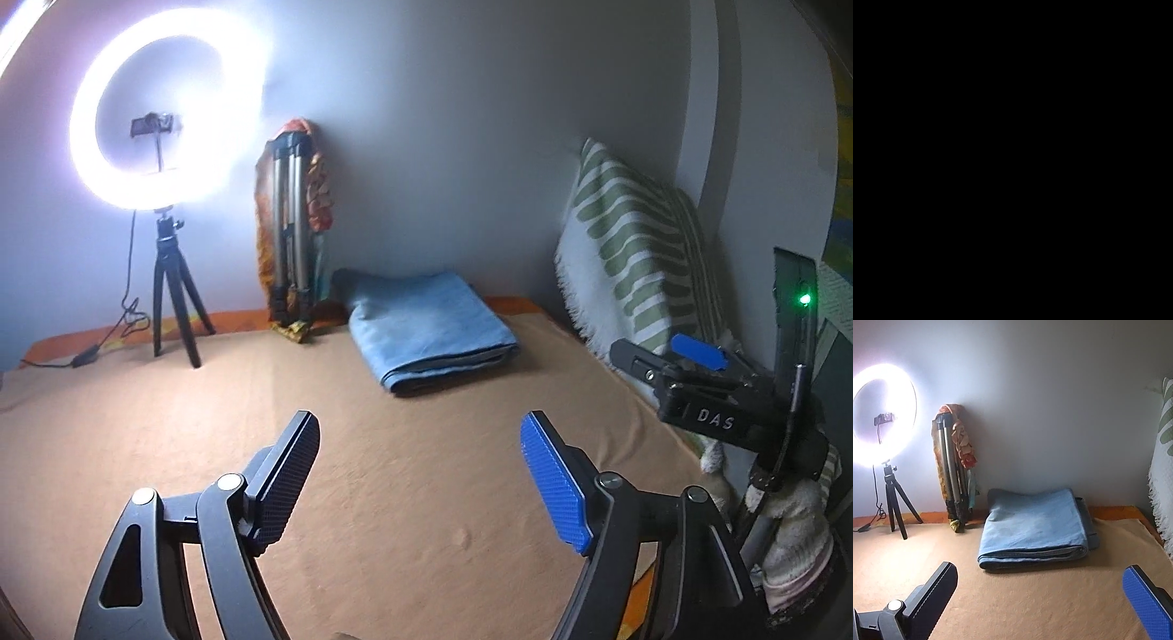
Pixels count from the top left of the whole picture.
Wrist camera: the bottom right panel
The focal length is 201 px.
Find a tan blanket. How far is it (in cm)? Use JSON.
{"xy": [1036, 637], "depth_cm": 25.0}
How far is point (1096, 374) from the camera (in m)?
0.42
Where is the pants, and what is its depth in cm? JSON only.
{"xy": [1034, 528], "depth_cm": 45.1}
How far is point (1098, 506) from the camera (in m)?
0.60
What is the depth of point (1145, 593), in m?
0.08
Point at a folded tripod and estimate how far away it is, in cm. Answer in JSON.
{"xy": [953, 472], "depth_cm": 46.0}
